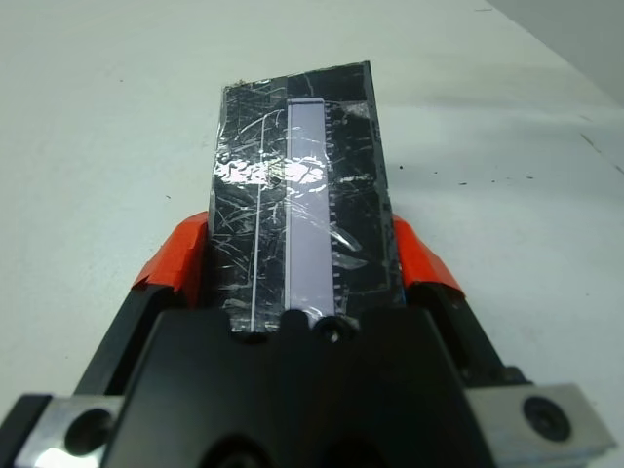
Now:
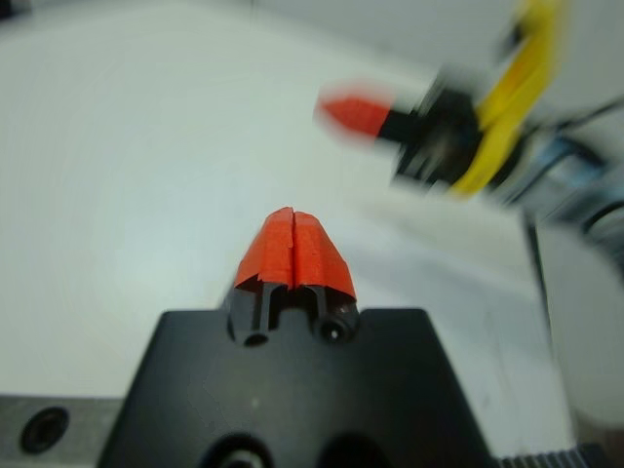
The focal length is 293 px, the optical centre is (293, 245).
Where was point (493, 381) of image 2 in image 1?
out of view
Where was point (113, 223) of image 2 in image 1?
out of view
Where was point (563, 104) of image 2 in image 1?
out of view
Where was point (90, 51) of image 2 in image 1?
out of view
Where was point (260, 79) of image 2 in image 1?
out of view
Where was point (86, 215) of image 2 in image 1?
out of view
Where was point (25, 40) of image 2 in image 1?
out of view
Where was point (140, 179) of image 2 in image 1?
out of view
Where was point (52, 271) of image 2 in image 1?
out of view
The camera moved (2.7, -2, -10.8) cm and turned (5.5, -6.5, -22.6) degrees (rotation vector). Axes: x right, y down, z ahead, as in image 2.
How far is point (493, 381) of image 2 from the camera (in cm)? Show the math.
In image 1: out of view, so can't triangulate
Depth by eye ≈ 20.6 cm
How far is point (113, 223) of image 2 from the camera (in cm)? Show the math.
In image 1: out of view, so can't triangulate
Depth by eye ≈ 23.1 cm
